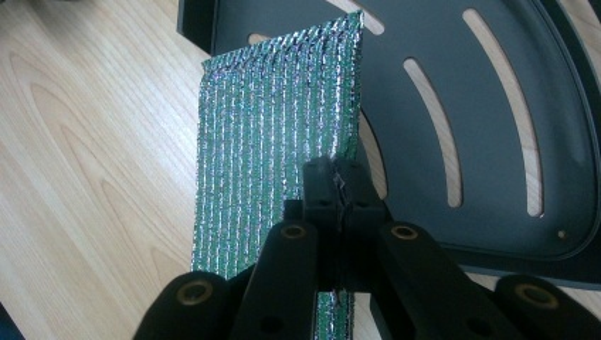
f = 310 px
how far apart the surface at (x=492, y=143) and the surface at (x=101, y=114)
(Unit: inches) Round it. Format: JSON
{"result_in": 10}

camera to the surface at (x=275, y=133) longer than camera to the surface at (x=530, y=264)? Format: JSON
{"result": false}

What's the depth of the surface at (x=492, y=143) in this frame in inches? Round it. Format: JSON
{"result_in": 7}

